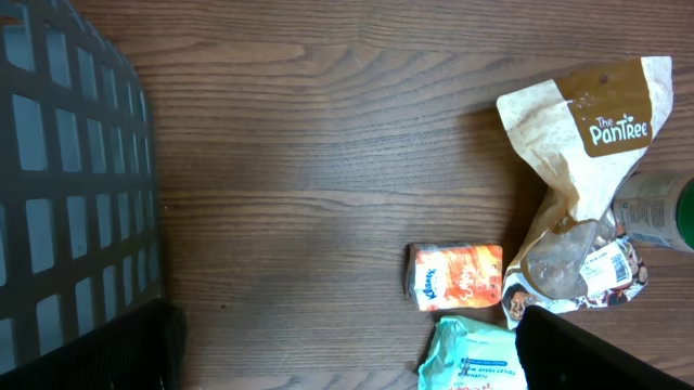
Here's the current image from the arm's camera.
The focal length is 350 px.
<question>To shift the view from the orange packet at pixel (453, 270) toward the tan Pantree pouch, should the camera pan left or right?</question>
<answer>right</answer>
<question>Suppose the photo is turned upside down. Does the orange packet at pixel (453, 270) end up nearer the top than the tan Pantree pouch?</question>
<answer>yes</answer>
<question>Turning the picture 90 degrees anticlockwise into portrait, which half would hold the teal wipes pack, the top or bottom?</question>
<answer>top</answer>
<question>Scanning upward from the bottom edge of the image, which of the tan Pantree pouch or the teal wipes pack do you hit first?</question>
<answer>the teal wipes pack</answer>
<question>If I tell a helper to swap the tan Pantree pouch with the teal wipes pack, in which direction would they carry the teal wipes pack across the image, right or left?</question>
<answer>right</answer>
